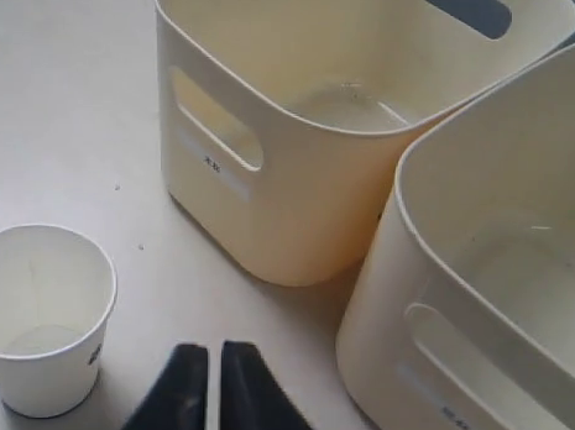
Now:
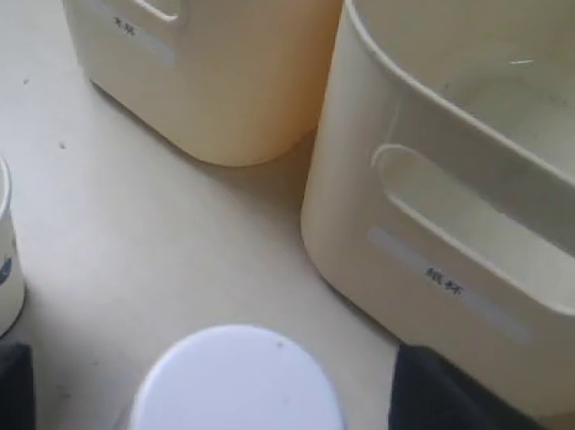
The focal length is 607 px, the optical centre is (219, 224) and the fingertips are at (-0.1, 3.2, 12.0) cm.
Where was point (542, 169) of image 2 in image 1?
[533, 347]
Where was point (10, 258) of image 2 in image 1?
[100, 344]
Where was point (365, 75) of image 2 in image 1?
[404, 248]
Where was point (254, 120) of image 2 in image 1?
[307, 252]
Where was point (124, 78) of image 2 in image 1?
[201, 200]
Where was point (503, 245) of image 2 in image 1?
[503, 397]
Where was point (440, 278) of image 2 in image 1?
[452, 416]
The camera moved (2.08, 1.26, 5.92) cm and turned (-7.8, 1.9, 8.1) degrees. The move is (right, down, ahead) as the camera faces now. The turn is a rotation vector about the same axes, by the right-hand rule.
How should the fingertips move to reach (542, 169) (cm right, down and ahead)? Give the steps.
Same point in image 1: (533, 347)
Lens distortion: small
Without the rotation = (533, 347) rotated by (7.8, -1.9, -8.1) degrees = (512, 219)
Disparity in y = 219 - 169 = 50 px
Pixels from centre = 219 - 224 = -5 px
Depth = (focal length * move down - pixels from centre * move ahead) / disparity = (607 * 1.26 - (-5) * 5.92) / 50 = (764.82 - (-29.6)) / 50 = 794.42 / 50 = 15.9 cm
Right of the camera: about 8.3 cm
Down from the camera: about -1.4 cm
Offset = (right, down, depth) - fingertips = (8.3, -1.4, 15.9) - (-0.1, 3.2, 12.0) = (8.4, -4.6, 3.9) cm
Between the fingers? no
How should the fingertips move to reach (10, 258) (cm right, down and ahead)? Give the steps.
Same point in image 1: (100, 344)
Lens distortion: small
Without the rotation = (100, 344) rotated by (7.8, -1.9, -8.1) degrees = (94, 277)
Disparity in x = 94 - 10 = 84 px
Pixels from centre = 94 - 219 = -125 px
Depth = (focal length * move right - pixels from centre * move ahead) / disparity = (607 * 2.08 - (-125) * 5.92) / 84 = (1262.56 - (-740)) / 84 = 2002.56 / 84 = 23.8 cm
Right of the camera = (x - centre x) * depth / focal length = (10 - 219) * 23.8 / 607 = -8.2 cm
Down from the camera = (y - centre y) * depth / focal length = (258 - 224) * 23.8 / 607 = 1.3 cm
Offset = (right, down, depth) - fingertips = (-8.2, 1.3, 23.8) - (-0.1, 3.2, 12.0) = (-8.1, -1.9, 11.8) cm
Between the fingers? no
